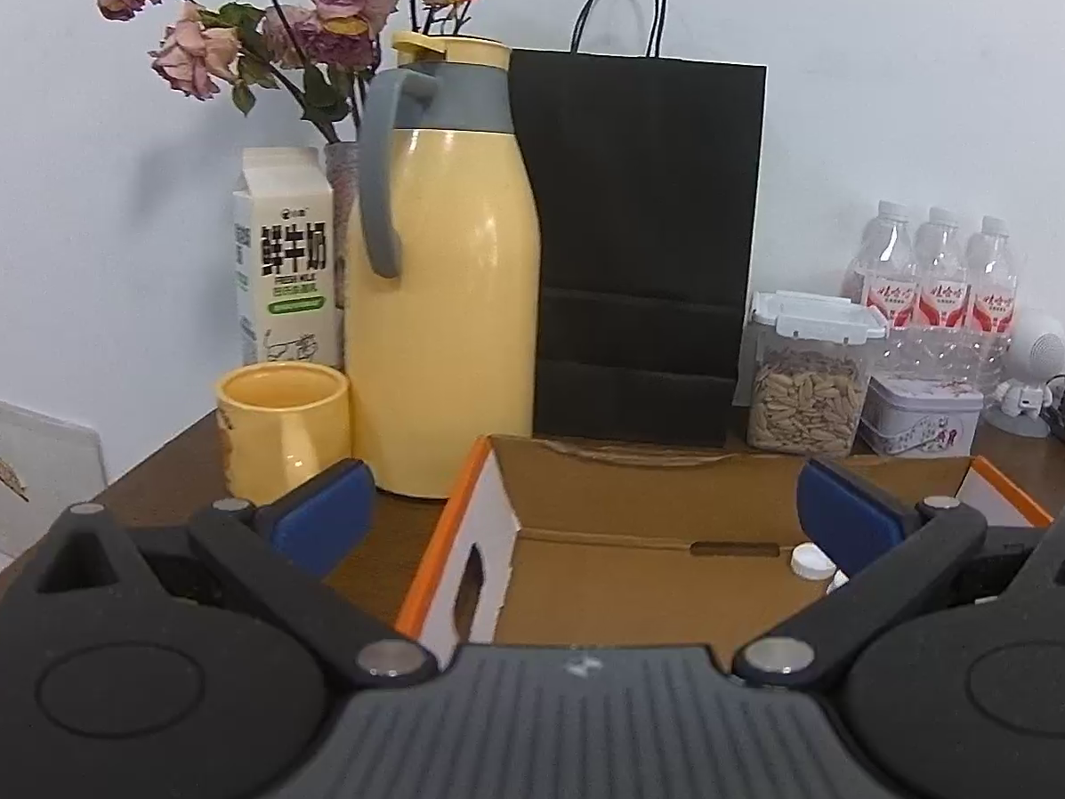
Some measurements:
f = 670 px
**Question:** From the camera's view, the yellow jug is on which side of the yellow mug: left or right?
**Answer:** right

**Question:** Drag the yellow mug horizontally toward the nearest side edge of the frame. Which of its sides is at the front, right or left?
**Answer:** left

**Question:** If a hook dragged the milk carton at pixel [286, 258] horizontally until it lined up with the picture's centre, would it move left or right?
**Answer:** right

